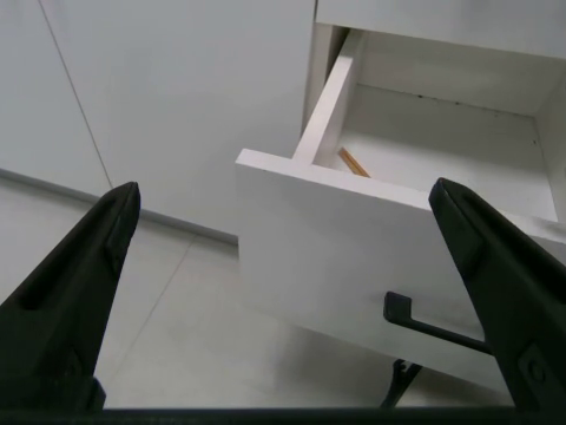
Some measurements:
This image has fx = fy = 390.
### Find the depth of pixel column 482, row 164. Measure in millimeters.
~565 mm.

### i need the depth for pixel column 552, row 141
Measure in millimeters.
~569 mm.

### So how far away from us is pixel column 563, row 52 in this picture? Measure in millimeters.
~401 mm.

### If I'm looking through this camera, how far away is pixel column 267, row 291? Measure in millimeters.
~394 mm.

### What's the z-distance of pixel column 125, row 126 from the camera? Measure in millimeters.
~632 mm.

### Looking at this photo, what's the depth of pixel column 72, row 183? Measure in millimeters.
~786 mm.

